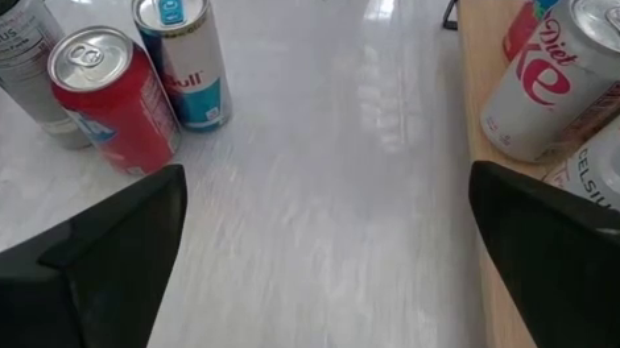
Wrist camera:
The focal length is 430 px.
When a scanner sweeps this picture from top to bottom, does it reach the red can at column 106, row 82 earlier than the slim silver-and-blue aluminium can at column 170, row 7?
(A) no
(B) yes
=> (A)
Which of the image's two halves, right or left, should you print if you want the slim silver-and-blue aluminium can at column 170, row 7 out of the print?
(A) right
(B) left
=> (A)
